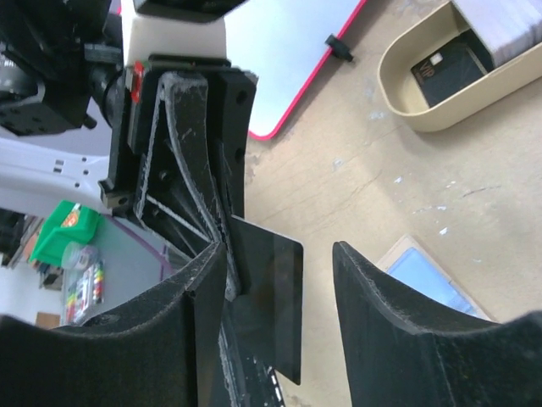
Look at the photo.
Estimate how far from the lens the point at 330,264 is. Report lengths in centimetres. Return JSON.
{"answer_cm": 39.0}

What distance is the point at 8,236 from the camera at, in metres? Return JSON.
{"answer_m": 1.575}

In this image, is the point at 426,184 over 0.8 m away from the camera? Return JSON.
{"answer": false}

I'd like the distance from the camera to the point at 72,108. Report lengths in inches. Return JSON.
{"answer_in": 10.5}

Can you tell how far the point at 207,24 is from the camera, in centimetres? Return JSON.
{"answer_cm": 18.9}

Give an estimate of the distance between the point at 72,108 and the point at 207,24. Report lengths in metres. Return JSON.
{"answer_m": 0.137}

